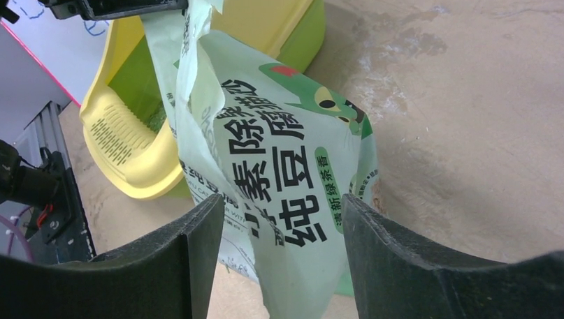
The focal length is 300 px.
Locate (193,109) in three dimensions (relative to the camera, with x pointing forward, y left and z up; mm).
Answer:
(144, 42, 23)

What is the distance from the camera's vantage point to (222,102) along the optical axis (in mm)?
138

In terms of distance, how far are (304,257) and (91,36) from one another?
0.60m

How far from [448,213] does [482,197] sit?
3.1 cm

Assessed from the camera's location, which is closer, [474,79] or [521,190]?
[521,190]

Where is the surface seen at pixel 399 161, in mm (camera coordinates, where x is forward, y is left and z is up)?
(307, -119, -2)

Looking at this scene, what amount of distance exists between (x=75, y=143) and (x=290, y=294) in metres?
0.64

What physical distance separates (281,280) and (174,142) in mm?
209

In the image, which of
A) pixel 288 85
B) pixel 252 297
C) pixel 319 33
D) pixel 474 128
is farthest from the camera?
pixel 319 33

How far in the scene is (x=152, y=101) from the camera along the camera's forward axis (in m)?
0.53

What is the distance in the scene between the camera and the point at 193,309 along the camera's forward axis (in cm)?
9.8

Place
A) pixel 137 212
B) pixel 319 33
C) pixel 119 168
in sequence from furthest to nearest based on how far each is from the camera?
pixel 137 212
pixel 319 33
pixel 119 168

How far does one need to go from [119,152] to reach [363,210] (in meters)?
0.34

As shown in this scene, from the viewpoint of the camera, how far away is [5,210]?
62.1 cm

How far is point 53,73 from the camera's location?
570mm

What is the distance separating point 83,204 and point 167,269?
1.796 ft

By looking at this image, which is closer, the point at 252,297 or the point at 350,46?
the point at 252,297

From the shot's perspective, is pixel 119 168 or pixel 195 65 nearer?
pixel 195 65

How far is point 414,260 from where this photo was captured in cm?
6.8

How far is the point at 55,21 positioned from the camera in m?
0.55

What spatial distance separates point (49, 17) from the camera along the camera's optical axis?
545mm

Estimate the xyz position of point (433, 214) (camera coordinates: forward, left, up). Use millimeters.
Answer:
(273, -138, -50)

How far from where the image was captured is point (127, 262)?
0.07m
